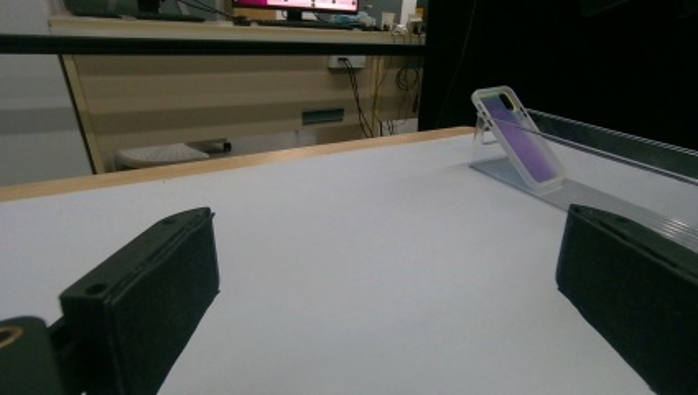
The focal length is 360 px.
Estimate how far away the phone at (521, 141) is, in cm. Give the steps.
True span ≈ 15.3 cm
Endpoints: (486, 89), (551, 186)
Apparent span = √((551 − 486)² + (186 − 89)²) = 117 px
Depth = focal length × true span / apparent span = 360 × 15.3 / 117 = 47.1 cm
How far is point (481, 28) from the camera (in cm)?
120.9
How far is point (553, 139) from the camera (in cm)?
42.5
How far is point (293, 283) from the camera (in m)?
0.255
